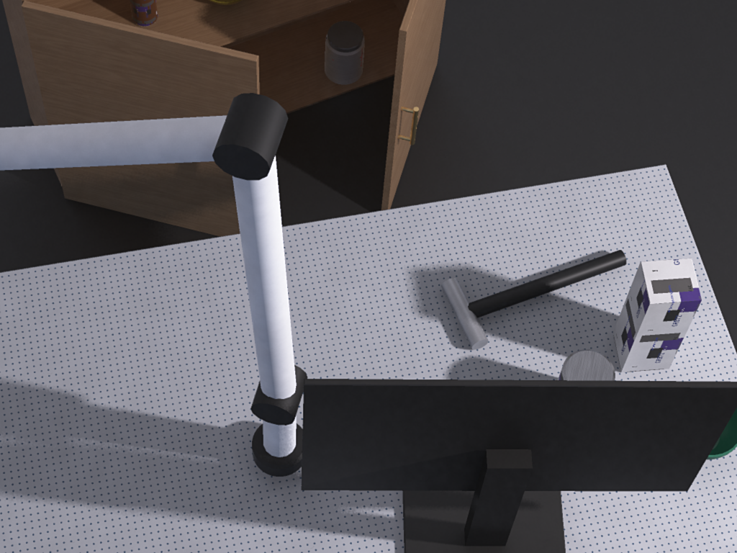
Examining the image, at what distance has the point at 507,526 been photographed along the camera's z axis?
6.759 feet

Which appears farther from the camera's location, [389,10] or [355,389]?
[389,10]

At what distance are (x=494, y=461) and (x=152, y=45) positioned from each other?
1.255 metres

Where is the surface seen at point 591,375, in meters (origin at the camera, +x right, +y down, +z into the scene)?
(0.306, 0.136, 2.148)

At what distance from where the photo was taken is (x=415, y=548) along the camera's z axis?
2117mm

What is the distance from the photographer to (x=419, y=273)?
7.688ft

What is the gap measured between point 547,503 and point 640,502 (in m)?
0.134

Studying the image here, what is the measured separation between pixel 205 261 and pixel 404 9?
4.832ft

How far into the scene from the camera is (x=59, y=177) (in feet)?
11.081

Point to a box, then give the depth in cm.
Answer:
(656, 315), 212.7 cm

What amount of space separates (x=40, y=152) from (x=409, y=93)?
5.398 ft

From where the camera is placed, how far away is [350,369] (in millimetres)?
2259

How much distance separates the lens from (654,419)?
1836 mm

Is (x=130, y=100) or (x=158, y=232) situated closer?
(x=130, y=100)

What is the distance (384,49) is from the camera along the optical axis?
11.867 ft

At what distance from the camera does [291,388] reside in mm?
1983

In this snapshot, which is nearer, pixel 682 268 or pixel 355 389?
pixel 355 389

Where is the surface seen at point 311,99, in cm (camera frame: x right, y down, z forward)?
(-12.9, -40.0, 353.6)
